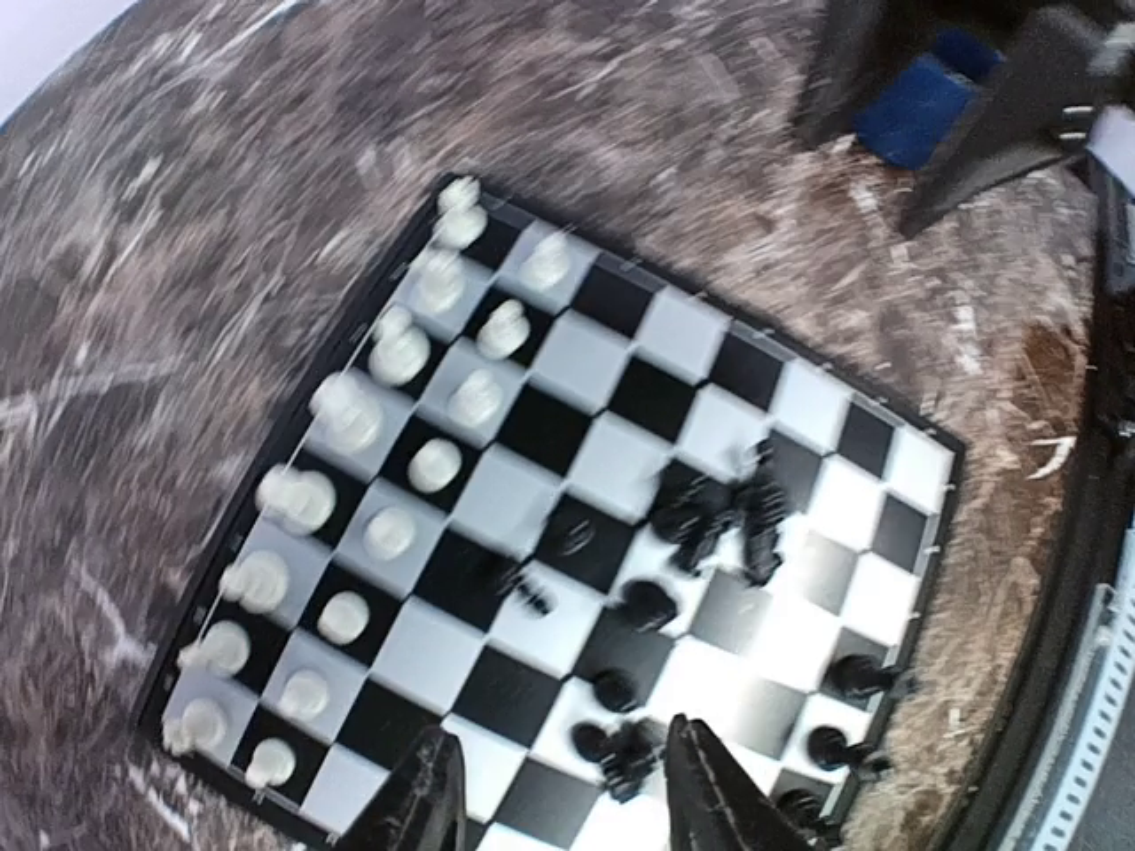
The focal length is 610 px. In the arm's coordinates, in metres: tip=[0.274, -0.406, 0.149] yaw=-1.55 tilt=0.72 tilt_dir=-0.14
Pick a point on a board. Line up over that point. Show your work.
Board: pixel (641, 376)
Going straight down, the gripper lands at: (519, 675)
Error right in the picture ≈ 0.048 m
Error up in the picture ≈ 0.113 m
Picture right, in the arm's axes = (cos(yaw), sin(yaw)) = (cos(-1.55), sin(-1.55)) = (0.021, -1.000)
Picture up, in the arm's axes = (-sin(yaw), cos(yaw)) = (1.000, 0.021)
Move = error right * picture right + error up * picture up = 0.048 * (0.021, -1.000) + 0.113 * (1.000, 0.021) = (0.114, -0.046) m
New position = tip + move = (0.274, -0.406) + (0.114, -0.046) = (0.388, -0.452) m
Length of the move = sqrt(0.114^2 + (-0.046)^2) = 0.123 m
Lined up to begin with (within 0.02 m)? 0.123 >= 0.02, so no
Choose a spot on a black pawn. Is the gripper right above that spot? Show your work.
Black pawn: pixel (616, 692)
Going straight down, the gripper lands at: (519, 675)
Error right in the picture ≈ 0.033 m
Error up in the picture ≈ -0.007 m
Picture right, in the arm's axes = (cos(yaw), sin(yaw)) = (cos(-1.55), sin(-1.55)) = (0.021, -1.000)
Picture up, in the arm's axes = (-sin(yaw), cos(yaw)) = (1.000, 0.021)
Move = error right * picture right + error up * picture up = 0.033 * (0.021, -1.000) + (-0.007) * (1.000, 0.021) = (-0.006, -0.033) m
New position = tip + move = (0.274, -0.406) + (-0.006, -0.033) = (0.268, -0.439) m
Length of the move = sqrt((-0.006)^2 + (-0.033)^2) = 0.034 m
Lined up (within 0.02 m)? 0.034 >= 0.02, so no
